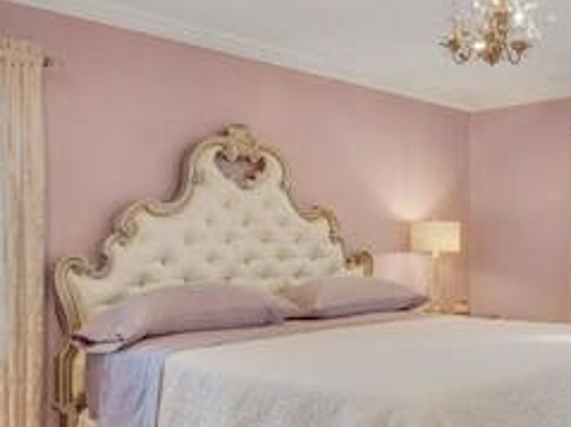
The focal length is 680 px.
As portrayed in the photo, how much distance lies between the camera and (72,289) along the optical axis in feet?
11.5

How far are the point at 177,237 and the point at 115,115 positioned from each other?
706 mm

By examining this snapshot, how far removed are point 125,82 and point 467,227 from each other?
3131 mm

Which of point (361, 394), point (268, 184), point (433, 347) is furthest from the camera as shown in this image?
point (268, 184)

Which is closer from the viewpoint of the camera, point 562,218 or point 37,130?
point 37,130

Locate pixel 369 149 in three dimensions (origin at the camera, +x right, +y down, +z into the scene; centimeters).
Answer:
(63, -47, 495)

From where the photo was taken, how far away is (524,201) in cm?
529

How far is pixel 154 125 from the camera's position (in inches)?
155

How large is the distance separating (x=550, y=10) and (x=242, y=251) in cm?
218

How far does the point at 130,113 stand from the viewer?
3.85 meters

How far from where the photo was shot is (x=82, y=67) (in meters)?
3.70

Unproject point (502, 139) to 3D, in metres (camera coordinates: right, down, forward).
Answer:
(1.82, -0.62, 5.47)

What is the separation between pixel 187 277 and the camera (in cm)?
388

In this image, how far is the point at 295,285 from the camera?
4262 mm

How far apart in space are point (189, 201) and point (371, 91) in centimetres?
176

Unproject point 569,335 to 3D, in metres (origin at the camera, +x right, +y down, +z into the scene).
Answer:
(1.37, 0.59, 3.10)

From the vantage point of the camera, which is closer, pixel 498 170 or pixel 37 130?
pixel 37 130

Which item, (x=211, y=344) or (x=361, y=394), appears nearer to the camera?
(x=361, y=394)

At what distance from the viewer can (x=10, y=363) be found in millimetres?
3309

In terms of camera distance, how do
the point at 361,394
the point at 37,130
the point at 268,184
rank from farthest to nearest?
the point at 268,184 > the point at 37,130 > the point at 361,394

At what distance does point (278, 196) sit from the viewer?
14.1ft

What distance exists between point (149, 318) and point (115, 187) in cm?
89

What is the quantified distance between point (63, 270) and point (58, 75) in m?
0.96
